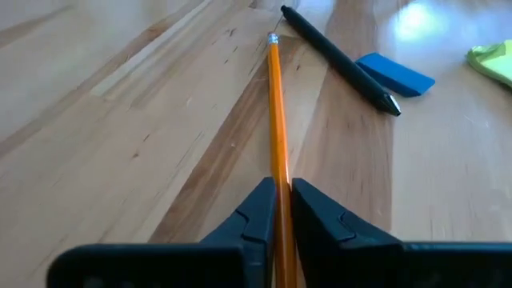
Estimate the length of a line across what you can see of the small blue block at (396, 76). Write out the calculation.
Physical span: about 4.4 cm
Edge pixels: (358, 59), (426, 91)
Apparent span = sqrt((426 - 358)^2 + (91 - 59)^2) = 75 px
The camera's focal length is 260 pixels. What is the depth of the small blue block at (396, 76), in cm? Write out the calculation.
Distance from the camera = focal length * physical span / apparent span = 260 * 4.4 / 75 = 15.3 cm
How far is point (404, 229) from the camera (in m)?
0.102
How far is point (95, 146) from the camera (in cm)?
12.8
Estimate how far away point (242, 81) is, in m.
0.162
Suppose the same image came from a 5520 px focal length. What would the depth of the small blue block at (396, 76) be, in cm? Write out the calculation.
Distance from the camera = focal length * physical span / apparent span = 5520 * 4.4 / 75 = 323.8 cm
